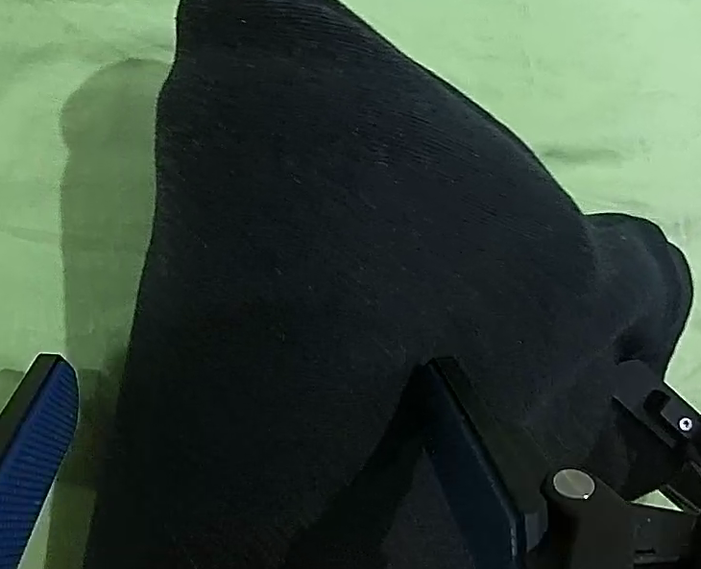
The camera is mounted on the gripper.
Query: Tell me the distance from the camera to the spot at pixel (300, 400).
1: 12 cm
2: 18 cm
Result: 1
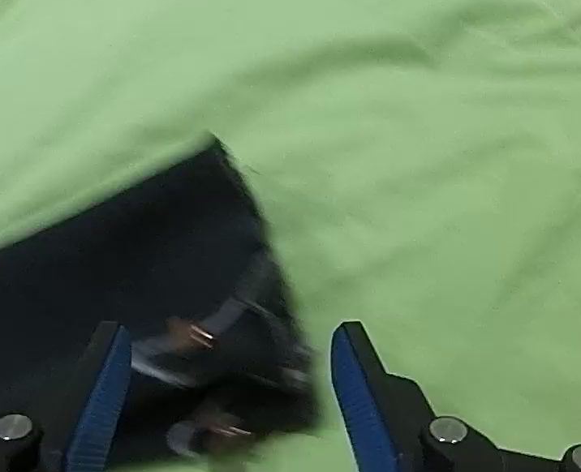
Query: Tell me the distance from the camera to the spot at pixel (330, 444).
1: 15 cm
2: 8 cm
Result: 1
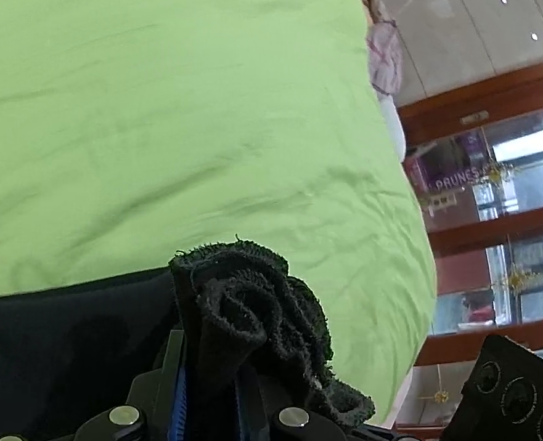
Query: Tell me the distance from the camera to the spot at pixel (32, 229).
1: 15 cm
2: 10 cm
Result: 1
